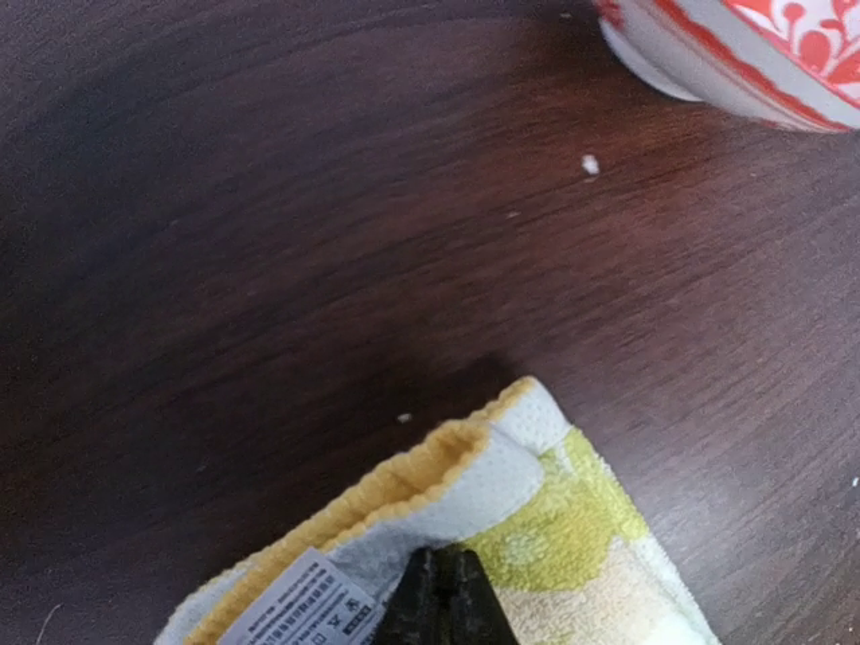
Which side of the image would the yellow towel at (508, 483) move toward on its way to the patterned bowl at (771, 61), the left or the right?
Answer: Right.
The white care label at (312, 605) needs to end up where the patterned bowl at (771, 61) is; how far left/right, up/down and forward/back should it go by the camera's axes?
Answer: Right by 0.084m, then up by 0.101m, then back by 0.018m.
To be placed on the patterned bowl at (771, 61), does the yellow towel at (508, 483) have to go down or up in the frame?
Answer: Up.
